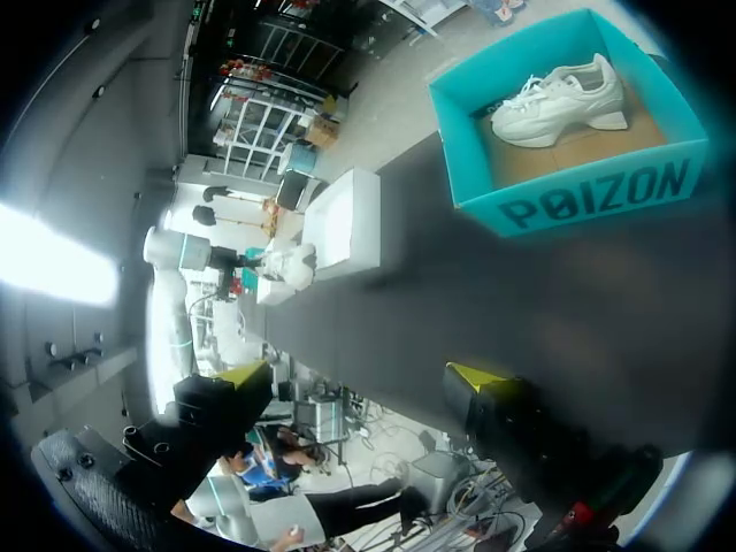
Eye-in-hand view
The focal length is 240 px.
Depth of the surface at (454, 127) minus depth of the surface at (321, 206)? About -58.1 centimetres.
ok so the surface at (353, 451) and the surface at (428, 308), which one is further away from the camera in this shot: The surface at (353, 451).
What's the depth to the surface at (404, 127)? About 181.2 centimetres.
